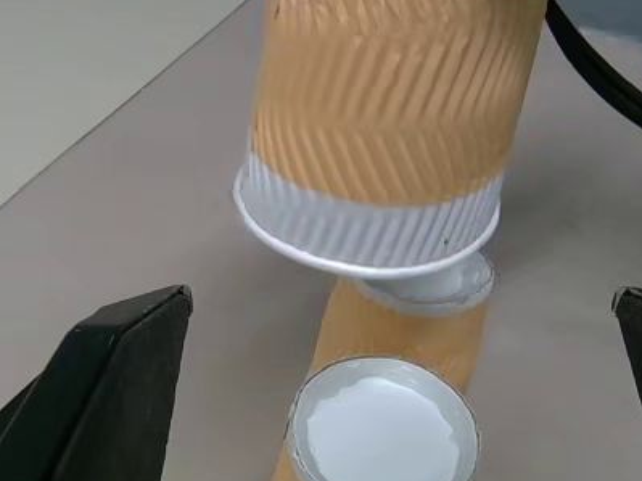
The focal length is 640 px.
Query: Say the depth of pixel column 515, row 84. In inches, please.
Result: About 5.6 in.
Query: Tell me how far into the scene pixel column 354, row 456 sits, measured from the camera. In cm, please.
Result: About 15.8 cm.
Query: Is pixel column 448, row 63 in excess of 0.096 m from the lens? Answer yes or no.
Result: Yes.
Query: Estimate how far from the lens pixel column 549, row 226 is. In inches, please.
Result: About 15.1 in.
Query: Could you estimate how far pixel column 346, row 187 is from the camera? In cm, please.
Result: About 14.0 cm.
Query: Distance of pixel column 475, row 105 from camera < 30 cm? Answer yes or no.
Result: Yes.
